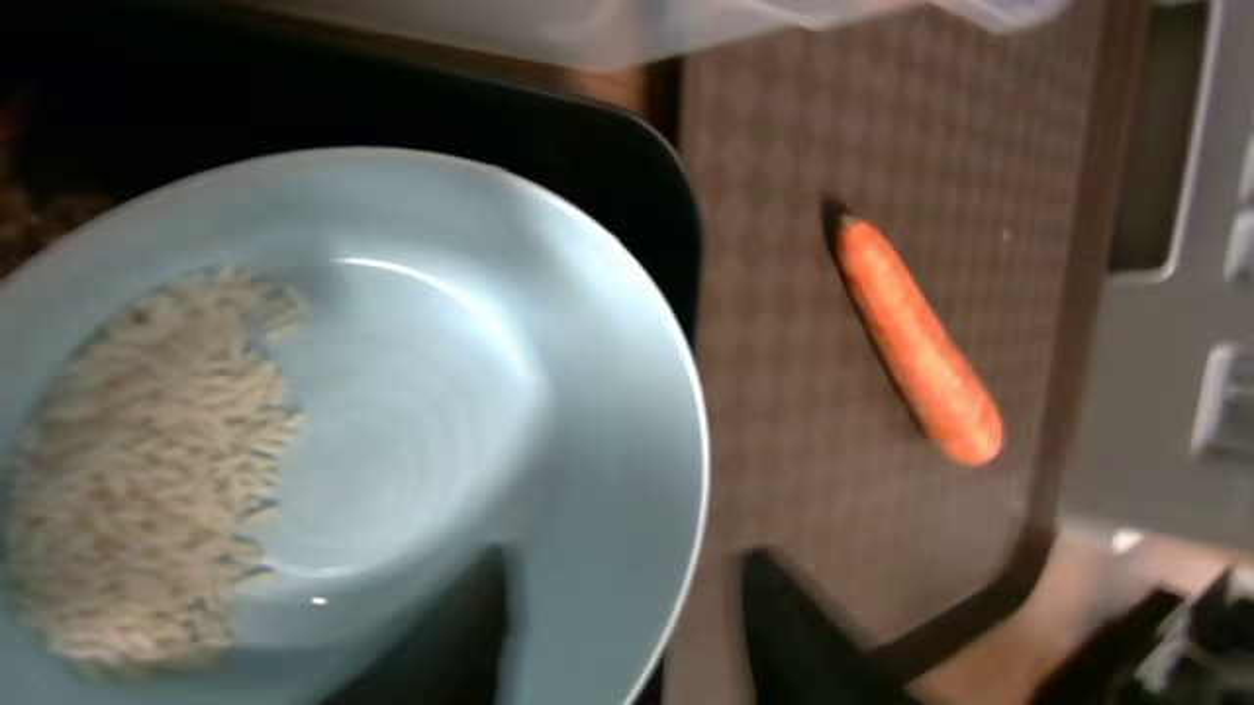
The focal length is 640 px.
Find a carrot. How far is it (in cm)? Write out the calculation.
Position in the image: (947, 394)
Endpoints: (885, 359), (939, 324)
Span in the image = √((939 − 885)² + (359 − 324)²) = 64 px
True span ≈ 2.2 cm
Distance = focal length × true span / span in the image = 640 × 2.2 / 64 = 22.0 cm
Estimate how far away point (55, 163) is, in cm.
8.9
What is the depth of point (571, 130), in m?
0.12
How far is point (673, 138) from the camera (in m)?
0.17
